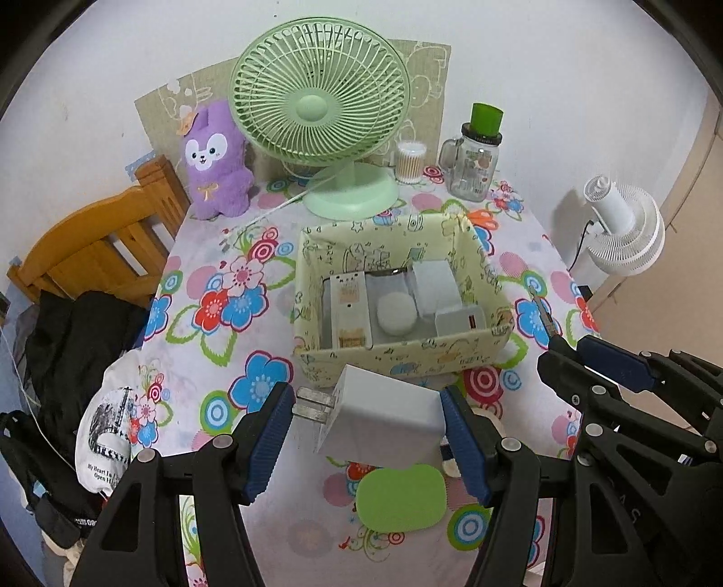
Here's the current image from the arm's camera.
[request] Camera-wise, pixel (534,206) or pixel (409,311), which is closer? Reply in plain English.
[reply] Checking pixel (534,206) against pixel (409,311), the one with less depth is pixel (409,311).
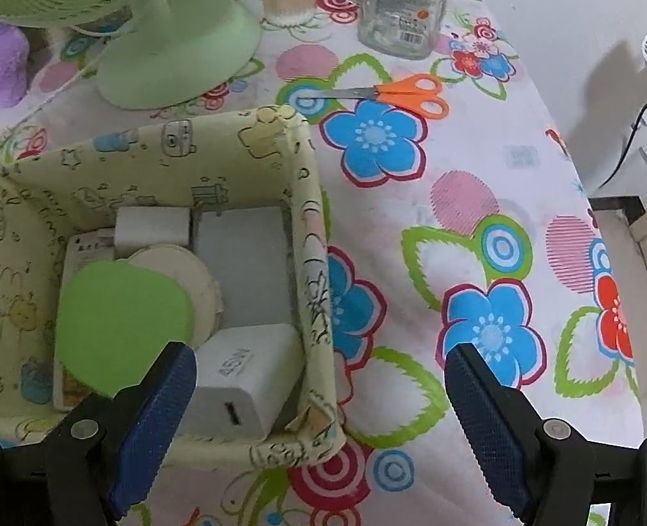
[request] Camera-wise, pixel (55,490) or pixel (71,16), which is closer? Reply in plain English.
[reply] Checking pixel (55,490) against pixel (71,16), the one with less depth is pixel (55,490).
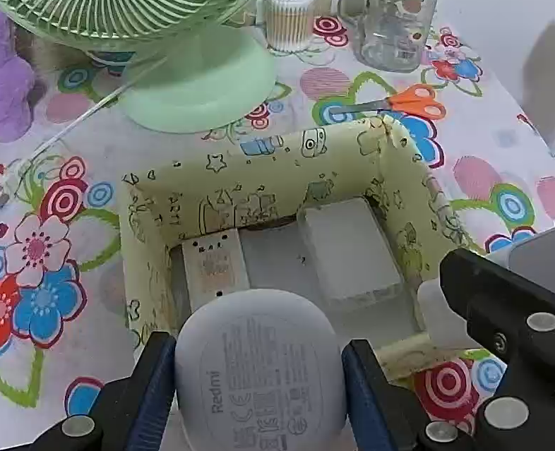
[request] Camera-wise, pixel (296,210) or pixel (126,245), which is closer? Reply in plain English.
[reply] Checking pixel (296,210) against pixel (126,245), the one with less depth is pixel (126,245).
